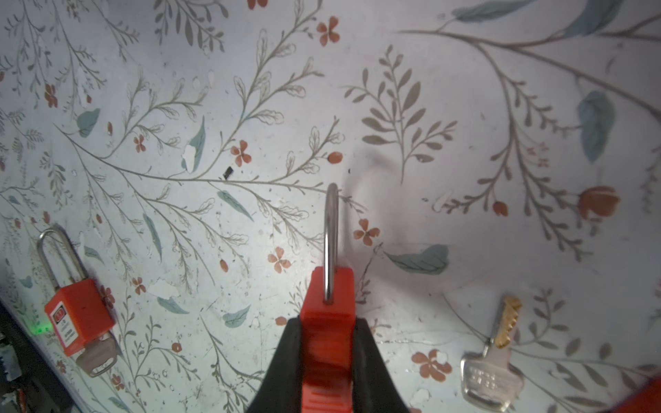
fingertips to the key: right by 7.6 cm, then down by 2.9 cm, then back by 0.3 cm
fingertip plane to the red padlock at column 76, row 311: 6.7 cm
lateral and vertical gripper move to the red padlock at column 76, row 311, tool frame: left by 19.9 cm, then down by 7.1 cm
